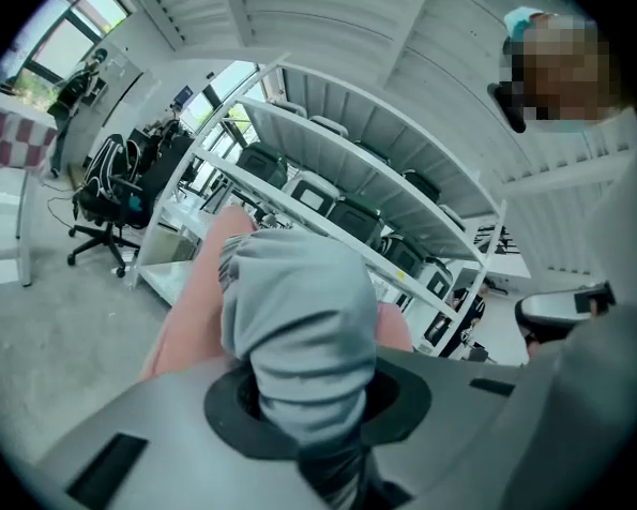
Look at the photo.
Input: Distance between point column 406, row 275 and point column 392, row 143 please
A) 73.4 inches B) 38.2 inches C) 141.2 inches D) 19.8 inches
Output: B)
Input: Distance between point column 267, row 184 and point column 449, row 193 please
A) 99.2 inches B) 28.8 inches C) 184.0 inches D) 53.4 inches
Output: D)
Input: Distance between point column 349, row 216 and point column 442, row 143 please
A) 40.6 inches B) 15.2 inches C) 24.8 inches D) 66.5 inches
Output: D)
